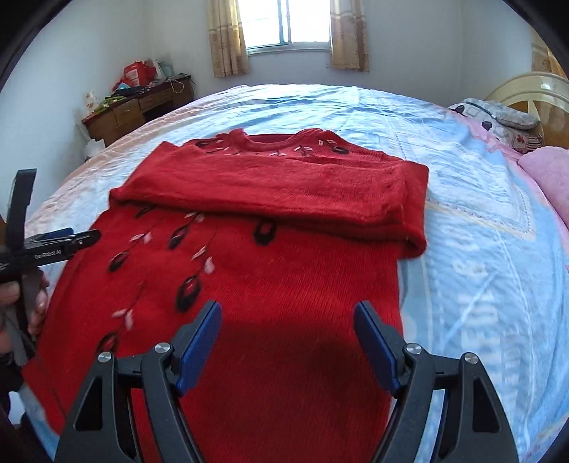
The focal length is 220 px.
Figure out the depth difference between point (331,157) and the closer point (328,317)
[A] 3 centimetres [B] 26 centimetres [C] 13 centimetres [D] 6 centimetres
[C] 13 centimetres
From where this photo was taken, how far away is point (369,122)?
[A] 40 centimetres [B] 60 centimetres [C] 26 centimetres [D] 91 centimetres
[A] 40 centimetres
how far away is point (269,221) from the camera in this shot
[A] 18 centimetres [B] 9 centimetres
[A] 18 centimetres
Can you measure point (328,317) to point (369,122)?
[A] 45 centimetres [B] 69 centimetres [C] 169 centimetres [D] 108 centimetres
[A] 45 centimetres
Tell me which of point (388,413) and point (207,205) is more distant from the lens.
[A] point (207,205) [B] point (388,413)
[A] point (207,205)
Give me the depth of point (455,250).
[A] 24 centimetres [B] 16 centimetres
[B] 16 centimetres
